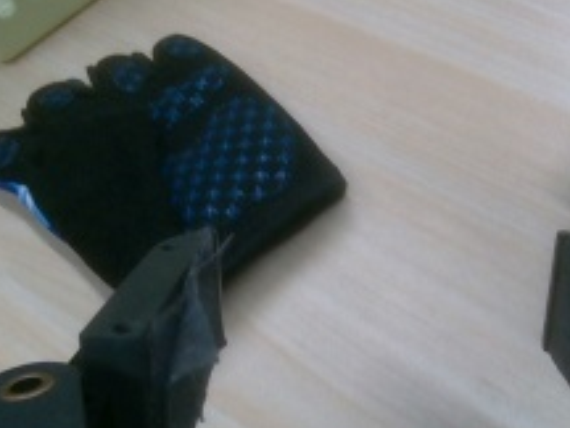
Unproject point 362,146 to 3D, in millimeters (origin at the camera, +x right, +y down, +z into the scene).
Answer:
(26, -22, 189)

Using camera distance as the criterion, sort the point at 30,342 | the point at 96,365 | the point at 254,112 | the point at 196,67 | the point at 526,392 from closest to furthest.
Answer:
the point at 96,365
the point at 526,392
the point at 30,342
the point at 254,112
the point at 196,67

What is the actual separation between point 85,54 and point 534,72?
0.577 ft

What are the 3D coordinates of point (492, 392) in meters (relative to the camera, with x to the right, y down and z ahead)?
(0.051, 0.044, 0.136)

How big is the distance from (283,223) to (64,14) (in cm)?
15.4

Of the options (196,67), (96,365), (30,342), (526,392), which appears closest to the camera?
(96,365)

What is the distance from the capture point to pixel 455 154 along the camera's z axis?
181 mm

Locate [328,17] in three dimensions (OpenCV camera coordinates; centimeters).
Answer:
(1.8, -7.9, 23.1)

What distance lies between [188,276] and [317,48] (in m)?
0.15

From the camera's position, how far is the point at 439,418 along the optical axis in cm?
13.5

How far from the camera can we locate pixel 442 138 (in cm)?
18.5

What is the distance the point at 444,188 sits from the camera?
174mm

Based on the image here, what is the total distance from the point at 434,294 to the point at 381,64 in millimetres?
96

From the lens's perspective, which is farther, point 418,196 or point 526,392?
point 418,196

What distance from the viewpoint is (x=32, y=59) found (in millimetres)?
248

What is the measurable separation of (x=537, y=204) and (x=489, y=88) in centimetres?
5.1

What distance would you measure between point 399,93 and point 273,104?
45 millimetres

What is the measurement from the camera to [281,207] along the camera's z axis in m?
0.17

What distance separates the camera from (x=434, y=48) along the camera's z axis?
211 millimetres

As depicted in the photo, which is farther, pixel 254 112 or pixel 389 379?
pixel 254 112

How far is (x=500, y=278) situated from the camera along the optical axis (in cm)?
15.3

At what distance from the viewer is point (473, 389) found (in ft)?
0.45

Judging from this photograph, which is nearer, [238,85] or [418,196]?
[418,196]
